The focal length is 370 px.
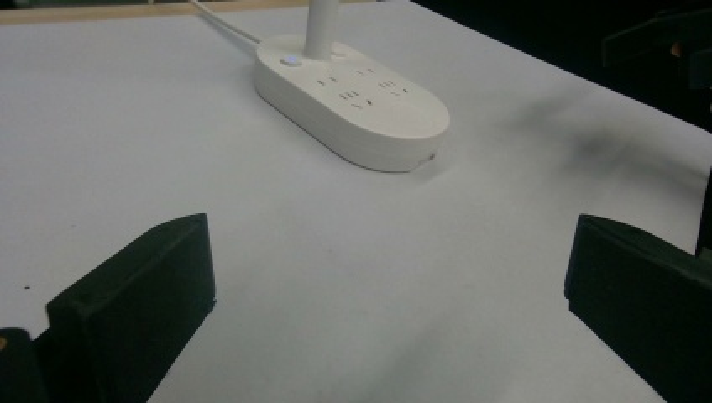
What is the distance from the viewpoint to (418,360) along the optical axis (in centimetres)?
16.2

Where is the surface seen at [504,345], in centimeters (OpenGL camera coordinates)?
(7.2, -7.0, -17.7)

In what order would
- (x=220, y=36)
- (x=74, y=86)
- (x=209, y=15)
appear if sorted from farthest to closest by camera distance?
(x=209, y=15), (x=220, y=36), (x=74, y=86)

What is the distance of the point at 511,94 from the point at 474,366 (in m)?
0.34

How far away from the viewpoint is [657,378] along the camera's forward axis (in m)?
0.06

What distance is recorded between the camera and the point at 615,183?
31.5 centimetres

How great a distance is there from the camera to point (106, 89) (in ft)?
0.87

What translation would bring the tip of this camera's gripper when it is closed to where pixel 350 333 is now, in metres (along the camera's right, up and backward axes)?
(-0.012, -0.052, -0.051)

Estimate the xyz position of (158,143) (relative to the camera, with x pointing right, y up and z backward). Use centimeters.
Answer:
(-12.7, 3.7, -23.3)

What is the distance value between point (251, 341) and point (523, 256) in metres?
0.17

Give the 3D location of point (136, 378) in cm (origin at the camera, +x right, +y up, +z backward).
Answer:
(-3.9, -3.2, -6.5)

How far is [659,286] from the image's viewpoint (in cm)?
6.1

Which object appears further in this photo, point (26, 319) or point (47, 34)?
point (47, 34)

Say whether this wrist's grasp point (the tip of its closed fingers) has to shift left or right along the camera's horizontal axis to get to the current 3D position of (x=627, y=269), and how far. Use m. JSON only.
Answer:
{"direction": "right", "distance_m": 0.039}

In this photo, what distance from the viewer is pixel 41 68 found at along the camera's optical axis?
10.53 inches

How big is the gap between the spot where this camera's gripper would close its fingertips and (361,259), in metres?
0.09

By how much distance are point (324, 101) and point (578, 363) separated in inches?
8.35

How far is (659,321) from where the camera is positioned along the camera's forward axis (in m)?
0.06

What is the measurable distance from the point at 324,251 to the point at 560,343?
0.424 feet

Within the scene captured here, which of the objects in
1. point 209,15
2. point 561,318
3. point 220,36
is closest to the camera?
point 561,318

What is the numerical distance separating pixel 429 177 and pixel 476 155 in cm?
6.2

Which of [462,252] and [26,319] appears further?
[462,252]

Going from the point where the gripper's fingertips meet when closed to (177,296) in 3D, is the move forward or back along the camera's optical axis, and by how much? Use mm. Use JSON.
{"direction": "back", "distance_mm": 39}

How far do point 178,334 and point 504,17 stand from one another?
0.74 m

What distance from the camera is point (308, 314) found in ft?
0.55

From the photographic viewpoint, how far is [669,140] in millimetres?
407
